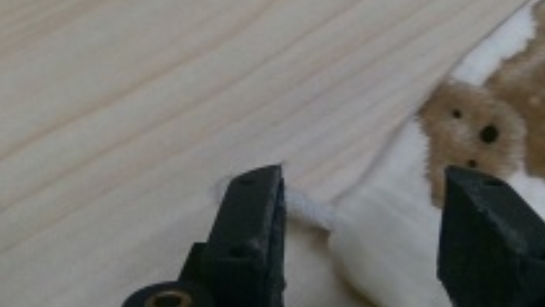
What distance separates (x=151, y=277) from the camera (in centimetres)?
13.6

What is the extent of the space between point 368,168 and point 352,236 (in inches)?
0.74

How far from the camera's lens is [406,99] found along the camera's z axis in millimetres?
152

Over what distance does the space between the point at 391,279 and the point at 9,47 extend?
0.425ft

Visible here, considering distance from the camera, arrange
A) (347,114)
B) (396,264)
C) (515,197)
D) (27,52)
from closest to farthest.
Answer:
(515,197) → (396,264) → (347,114) → (27,52)

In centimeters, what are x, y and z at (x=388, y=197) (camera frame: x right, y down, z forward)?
(2.9, 1.1, 13.9)

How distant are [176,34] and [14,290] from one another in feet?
0.269

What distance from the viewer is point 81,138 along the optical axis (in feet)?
0.512

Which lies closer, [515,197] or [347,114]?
[515,197]

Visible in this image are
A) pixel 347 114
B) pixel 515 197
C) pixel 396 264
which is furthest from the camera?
pixel 347 114

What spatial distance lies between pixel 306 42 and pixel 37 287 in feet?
0.315

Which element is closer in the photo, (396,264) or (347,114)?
(396,264)

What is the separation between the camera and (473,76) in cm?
15.2

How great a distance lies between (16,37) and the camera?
0.573ft

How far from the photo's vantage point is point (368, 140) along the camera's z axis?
147mm

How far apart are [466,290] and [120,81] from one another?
114 mm

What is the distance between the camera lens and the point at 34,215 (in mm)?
147

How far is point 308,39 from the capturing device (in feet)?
0.538

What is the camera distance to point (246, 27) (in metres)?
0.168

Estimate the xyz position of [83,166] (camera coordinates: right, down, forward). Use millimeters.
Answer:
(-49, 4, 152)

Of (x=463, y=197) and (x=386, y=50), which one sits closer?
(x=463, y=197)

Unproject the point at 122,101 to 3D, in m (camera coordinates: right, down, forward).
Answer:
(-0.041, -0.014, 0.160)

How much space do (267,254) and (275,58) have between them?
0.306 ft
